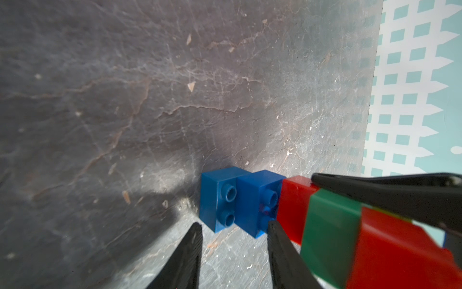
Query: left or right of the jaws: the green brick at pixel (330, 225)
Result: right
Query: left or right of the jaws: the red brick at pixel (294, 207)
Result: right
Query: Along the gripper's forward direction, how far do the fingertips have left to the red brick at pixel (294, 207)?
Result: 0.6cm
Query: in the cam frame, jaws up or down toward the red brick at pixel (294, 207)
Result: up
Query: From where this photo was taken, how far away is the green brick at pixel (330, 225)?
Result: 7.5cm
